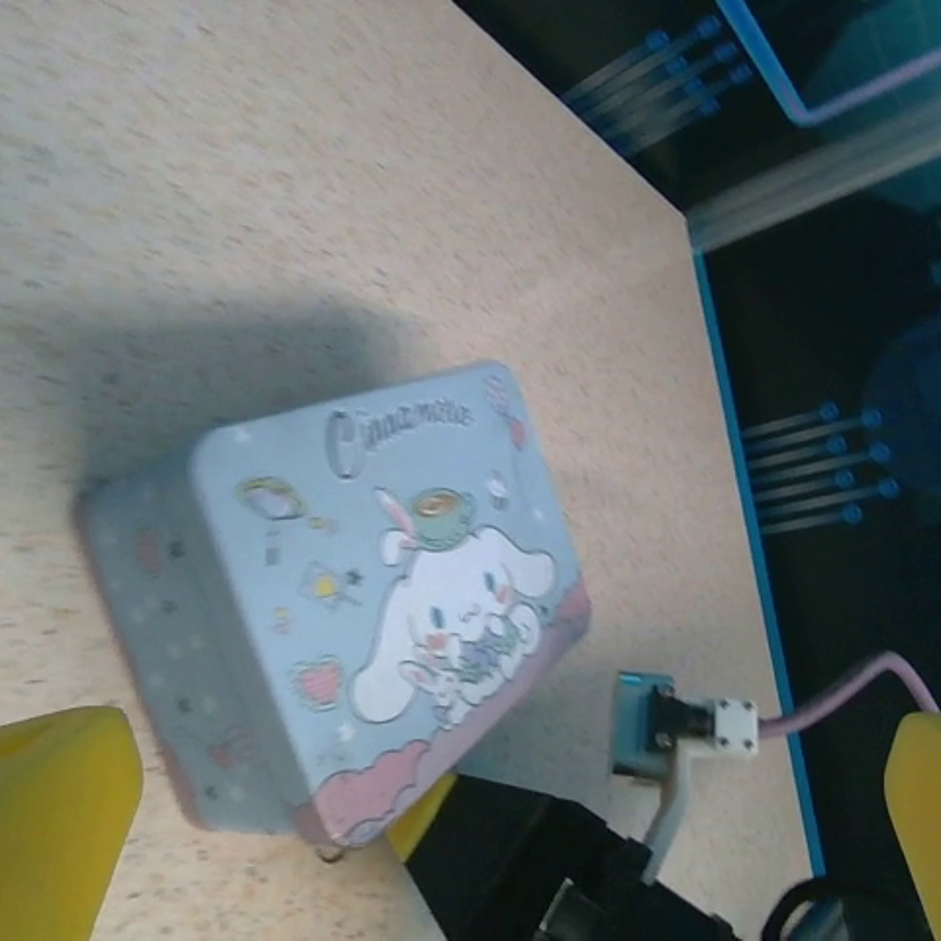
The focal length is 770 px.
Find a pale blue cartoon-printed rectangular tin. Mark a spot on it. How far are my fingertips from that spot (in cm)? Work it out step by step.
Where the fingertips would meet: pixel (510, 750), depth ≈ 9.3 cm
Pale blue cartoon-printed rectangular tin: pixel (340, 583), depth ≈ 23.6 cm
Ahead = object depth − fingertip depth = 23.6 − 9.3 = 14.3 cm
Right of the fingertips ≈ -5.1 cm
Down from the fingertips ≈ 0.1 cm
Total distance = √(ahead² + right² + down²) = √(14.3² + (-5.1)² + 0.1²) = 15.2 cm
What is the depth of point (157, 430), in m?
0.282
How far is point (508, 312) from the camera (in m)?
0.503
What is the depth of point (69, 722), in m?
0.084
